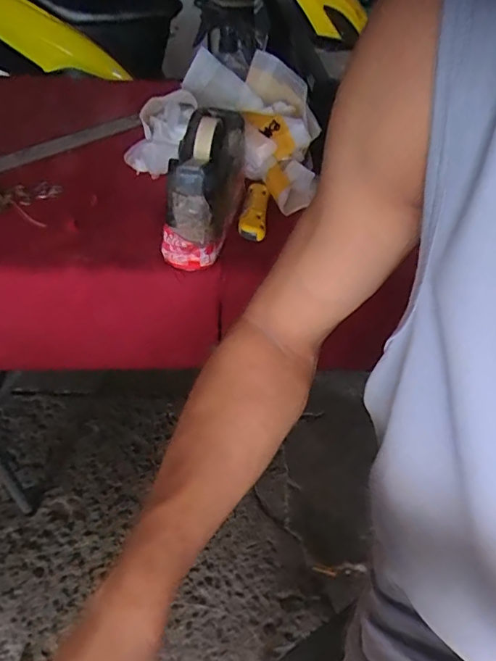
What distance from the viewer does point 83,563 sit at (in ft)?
3.472

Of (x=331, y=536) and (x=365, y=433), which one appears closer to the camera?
(x=331, y=536)

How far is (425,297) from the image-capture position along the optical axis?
0.233 m

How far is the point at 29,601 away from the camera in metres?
1.003

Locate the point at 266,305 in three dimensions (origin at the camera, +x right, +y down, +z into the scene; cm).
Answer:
(1.2, -1.7, 33.7)

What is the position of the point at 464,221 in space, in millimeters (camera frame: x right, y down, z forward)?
(86, -43, 198)

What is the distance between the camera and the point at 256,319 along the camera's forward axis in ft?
1.134

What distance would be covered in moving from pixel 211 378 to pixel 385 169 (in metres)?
0.182

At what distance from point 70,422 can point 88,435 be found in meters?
0.063

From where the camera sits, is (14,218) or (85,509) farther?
(85,509)

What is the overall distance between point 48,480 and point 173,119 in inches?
35.10

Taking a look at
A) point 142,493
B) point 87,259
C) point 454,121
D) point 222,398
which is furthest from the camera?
point 142,493

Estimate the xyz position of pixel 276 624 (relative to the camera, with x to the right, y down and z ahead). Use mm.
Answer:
(57, 589, 997)

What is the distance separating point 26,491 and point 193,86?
95.6cm

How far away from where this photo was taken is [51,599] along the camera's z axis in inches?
39.65

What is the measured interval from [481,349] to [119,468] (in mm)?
1124

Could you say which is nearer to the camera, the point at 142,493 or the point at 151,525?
the point at 151,525

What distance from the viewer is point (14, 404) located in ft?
4.295

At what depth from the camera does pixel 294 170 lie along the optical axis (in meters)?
0.646

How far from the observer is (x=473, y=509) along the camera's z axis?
25.4 cm

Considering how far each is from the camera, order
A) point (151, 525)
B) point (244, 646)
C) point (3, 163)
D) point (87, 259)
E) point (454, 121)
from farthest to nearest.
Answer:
point (244, 646) → point (3, 163) → point (87, 259) → point (151, 525) → point (454, 121)

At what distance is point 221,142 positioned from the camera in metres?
0.572

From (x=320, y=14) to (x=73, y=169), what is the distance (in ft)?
3.286
